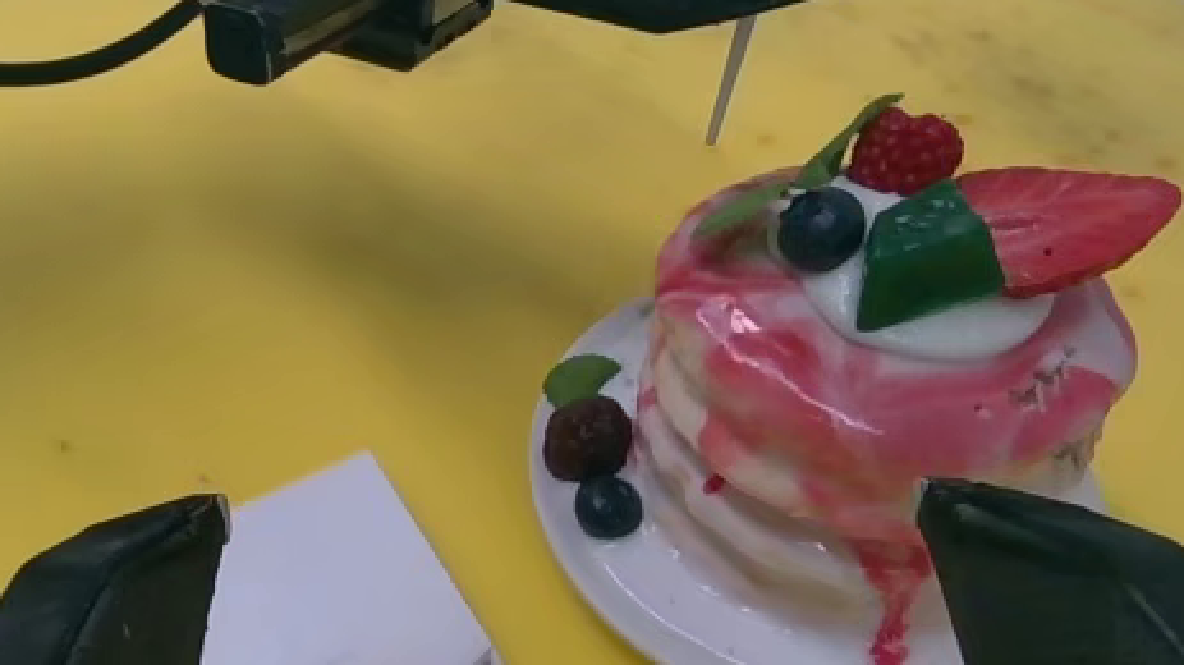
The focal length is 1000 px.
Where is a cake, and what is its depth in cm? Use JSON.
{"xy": [880, 323], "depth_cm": 16.2}
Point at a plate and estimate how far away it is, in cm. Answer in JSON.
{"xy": [778, 661], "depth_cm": 19.1}
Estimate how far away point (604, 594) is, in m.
0.203
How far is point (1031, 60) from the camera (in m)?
0.350
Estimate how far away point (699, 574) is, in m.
0.201
